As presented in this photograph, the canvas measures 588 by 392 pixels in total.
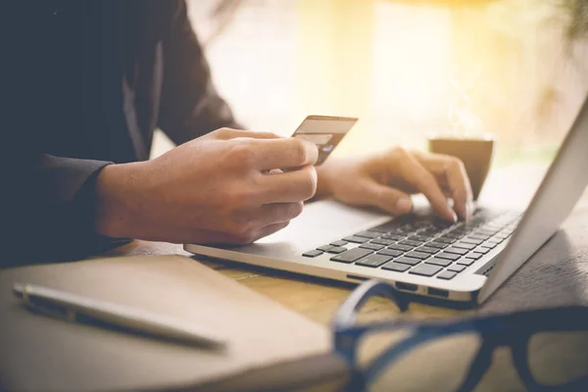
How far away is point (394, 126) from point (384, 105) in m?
0.13

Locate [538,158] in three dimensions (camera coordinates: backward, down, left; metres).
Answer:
(-2.09, -0.17, -1.09)

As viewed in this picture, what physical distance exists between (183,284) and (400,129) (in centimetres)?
214

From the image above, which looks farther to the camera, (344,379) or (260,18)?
(260,18)

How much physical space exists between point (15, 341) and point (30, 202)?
11.4 inches

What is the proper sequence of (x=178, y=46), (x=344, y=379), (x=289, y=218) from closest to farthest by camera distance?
(x=344, y=379)
(x=289, y=218)
(x=178, y=46)

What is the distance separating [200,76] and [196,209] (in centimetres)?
77

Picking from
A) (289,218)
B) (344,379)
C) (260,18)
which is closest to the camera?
(344,379)

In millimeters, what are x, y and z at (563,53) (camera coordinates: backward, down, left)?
(-2090, -640, -1207)

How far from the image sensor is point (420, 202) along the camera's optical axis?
865mm

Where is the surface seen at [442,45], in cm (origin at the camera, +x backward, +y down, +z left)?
(-242, -78, -77)

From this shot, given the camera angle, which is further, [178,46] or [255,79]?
[255,79]

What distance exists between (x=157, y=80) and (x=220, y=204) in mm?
678

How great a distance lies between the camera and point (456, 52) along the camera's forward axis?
239 cm

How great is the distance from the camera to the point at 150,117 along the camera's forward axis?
1073 mm

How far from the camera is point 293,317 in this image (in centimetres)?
32

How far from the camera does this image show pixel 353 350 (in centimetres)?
23

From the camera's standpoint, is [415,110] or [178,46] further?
[415,110]

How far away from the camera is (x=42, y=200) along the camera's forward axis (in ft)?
1.70

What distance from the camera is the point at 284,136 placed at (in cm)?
54

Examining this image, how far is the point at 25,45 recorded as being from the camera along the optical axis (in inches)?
29.3

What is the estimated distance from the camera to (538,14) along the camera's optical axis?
2041 millimetres

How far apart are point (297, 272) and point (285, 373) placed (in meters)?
0.24
